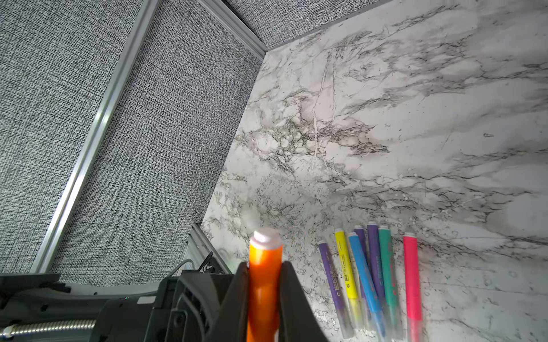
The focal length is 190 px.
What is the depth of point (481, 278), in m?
0.22
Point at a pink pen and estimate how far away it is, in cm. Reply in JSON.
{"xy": [410, 239], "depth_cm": 26.6}
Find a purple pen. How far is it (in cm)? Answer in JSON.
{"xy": [347, 330], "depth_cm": 29.8}
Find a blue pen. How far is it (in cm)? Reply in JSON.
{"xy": [366, 279], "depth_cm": 27.7}
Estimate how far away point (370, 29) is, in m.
0.43
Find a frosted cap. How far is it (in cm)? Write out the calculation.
Location: (265, 240)
Endpoints: (251, 238), (280, 238)
Size in pixels = 280 - 251 = 29 px
Real size ~ 1.3 cm
Distance from the camera = focal length * real size / size in pixels = 190 * 1.3 / 29 = 8.5 cm
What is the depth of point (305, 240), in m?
0.39
